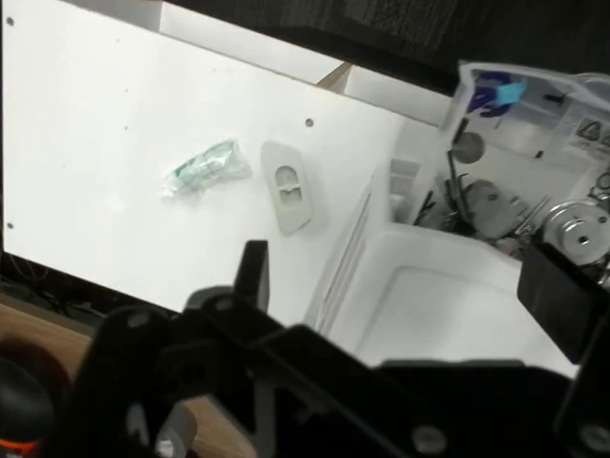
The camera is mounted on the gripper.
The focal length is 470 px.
the packet grasp width ... 3.7 cm.
closer: the drawer or the packet ... The drawer.
the packet major axis length ... 8.2 cm.
